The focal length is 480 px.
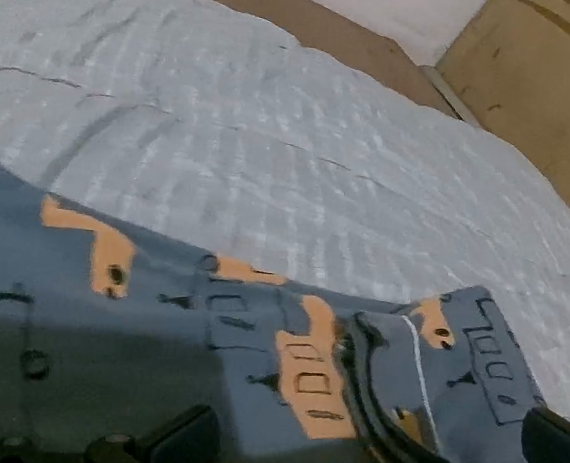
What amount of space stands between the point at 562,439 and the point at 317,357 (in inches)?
4.57

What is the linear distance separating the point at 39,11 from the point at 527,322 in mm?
495

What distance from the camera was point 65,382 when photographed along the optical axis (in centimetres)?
14.0

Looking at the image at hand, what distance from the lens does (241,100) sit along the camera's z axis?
37.0 centimetres

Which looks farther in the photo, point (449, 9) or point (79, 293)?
point (449, 9)

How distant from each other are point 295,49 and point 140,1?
18.0 centimetres

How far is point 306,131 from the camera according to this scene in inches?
14.99

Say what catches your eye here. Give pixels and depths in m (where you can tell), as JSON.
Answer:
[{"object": "light blue bedspread", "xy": [302, 160], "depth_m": 0.345}, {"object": "white cord", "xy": [418, 364]}]

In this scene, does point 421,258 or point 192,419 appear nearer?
point 192,419

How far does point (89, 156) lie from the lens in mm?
246

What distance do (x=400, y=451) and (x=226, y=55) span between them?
0.365 metres

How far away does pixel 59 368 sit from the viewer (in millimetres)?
143

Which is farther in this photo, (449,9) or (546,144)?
(449,9)

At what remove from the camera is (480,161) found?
1.856 ft

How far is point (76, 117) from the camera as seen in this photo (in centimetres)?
26.7

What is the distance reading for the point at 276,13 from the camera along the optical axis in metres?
0.935

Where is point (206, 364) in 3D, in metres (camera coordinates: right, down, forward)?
(-0.031, 0.049, 0.174)

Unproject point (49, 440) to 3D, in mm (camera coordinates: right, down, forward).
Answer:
(-75, 59, 122)
